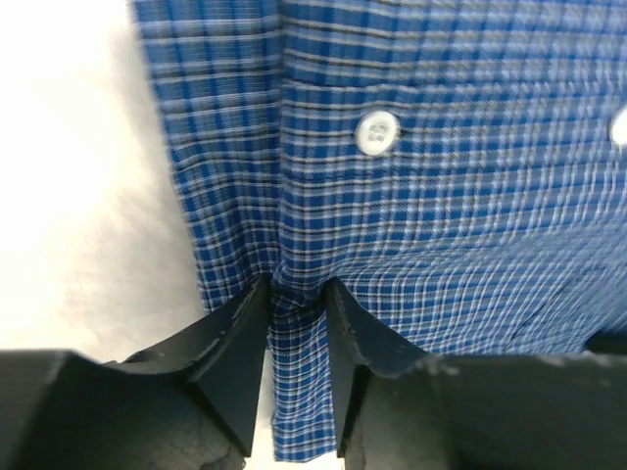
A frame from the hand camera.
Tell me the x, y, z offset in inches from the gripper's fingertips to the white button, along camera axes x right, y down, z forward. (1.1, -2.0, -0.9)
